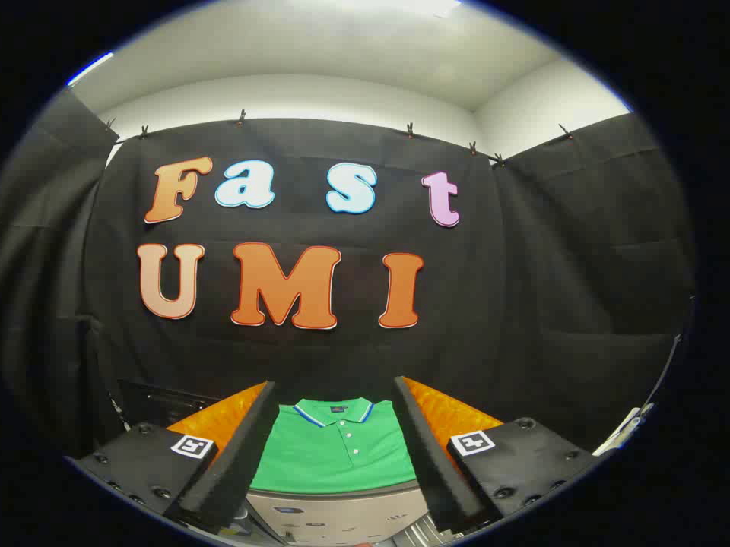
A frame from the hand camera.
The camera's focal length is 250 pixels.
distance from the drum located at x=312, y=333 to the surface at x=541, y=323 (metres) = Not in the image
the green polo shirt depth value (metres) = 0.327
